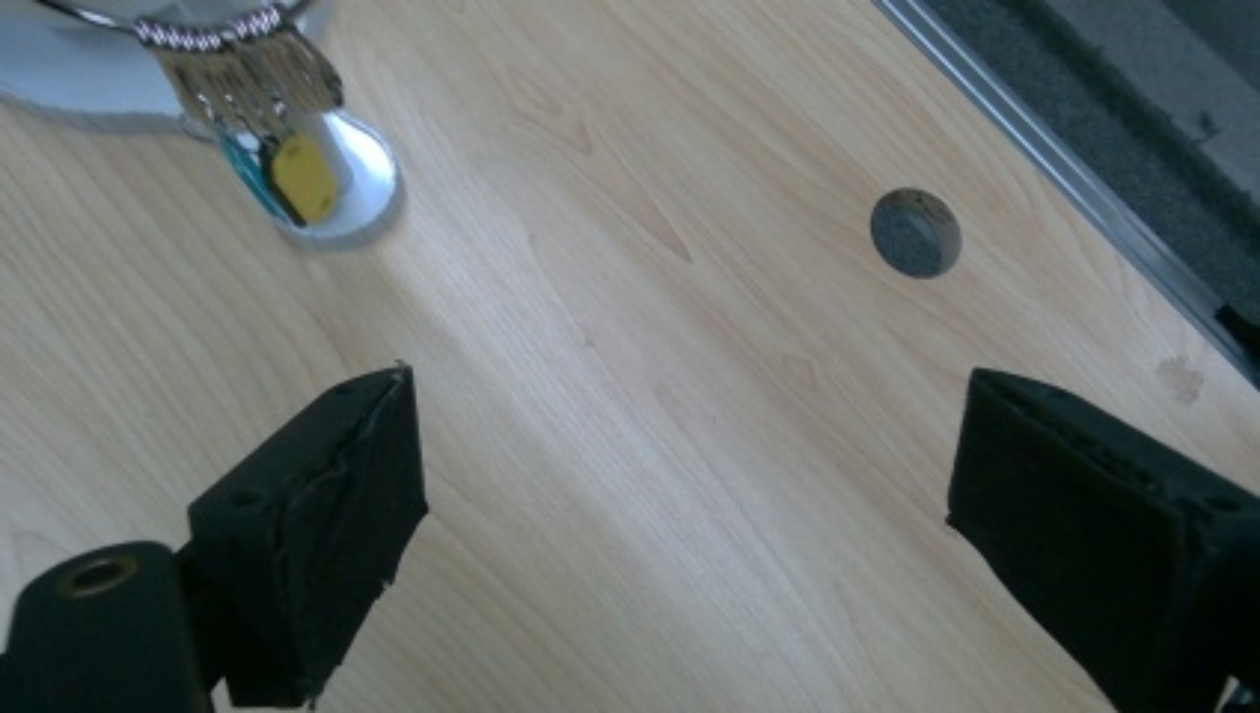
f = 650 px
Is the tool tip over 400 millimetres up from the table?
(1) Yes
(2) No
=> (2) No
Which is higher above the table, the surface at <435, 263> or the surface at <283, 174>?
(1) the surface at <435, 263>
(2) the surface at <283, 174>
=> (2) the surface at <283, 174>
